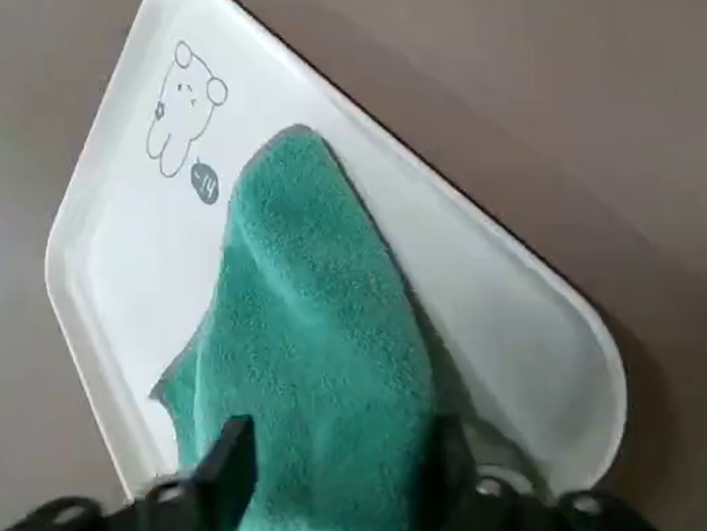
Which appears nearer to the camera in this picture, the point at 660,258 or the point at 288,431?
the point at 660,258

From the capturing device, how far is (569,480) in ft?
0.452

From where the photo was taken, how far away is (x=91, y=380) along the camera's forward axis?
30.2 cm

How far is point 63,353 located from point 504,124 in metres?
0.322

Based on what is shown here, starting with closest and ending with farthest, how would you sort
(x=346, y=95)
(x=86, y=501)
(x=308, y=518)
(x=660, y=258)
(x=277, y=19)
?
1. (x=86, y=501)
2. (x=660, y=258)
3. (x=308, y=518)
4. (x=346, y=95)
5. (x=277, y=19)

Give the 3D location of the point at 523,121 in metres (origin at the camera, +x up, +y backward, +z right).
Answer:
(0.044, -0.156, 0.051)

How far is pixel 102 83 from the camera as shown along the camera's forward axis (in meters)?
0.338

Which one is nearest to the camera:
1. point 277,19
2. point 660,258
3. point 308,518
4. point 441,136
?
point 660,258

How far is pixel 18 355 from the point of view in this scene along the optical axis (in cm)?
40.2

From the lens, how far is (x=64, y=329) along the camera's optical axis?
324mm

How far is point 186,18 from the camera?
0.274m

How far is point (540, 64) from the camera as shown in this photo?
153 millimetres

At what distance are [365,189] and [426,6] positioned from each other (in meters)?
0.068

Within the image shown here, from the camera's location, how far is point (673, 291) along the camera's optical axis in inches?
5.06

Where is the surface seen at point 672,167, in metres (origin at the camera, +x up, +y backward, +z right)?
(0.025, -0.129, 0.081)

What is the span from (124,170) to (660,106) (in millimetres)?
279

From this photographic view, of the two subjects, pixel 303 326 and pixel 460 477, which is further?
pixel 303 326

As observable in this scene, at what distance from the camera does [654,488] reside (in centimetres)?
12.9

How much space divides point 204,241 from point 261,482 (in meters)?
0.128

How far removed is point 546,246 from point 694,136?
46 mm

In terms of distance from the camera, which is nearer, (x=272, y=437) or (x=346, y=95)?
(x=272, y=437)

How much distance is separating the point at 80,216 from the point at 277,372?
0.229 m

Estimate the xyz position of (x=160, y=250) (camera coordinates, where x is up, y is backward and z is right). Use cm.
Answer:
(0.8, -28.0, -10.1)
